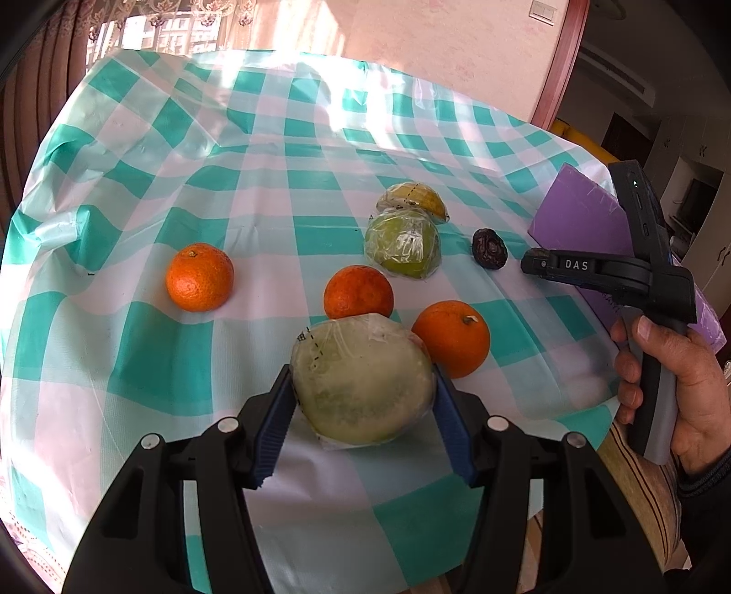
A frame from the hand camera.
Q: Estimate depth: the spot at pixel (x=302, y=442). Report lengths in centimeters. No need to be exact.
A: 11 centimeters.
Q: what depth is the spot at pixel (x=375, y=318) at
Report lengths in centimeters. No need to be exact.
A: 13 centimeters.
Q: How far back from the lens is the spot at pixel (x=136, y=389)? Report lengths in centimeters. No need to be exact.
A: 9 centimeters.
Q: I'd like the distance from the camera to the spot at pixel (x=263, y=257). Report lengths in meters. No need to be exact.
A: 0.19 meters.
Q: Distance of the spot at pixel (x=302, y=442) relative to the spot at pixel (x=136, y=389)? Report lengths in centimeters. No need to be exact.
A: 8 centimeters.
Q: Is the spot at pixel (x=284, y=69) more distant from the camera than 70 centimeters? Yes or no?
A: No.
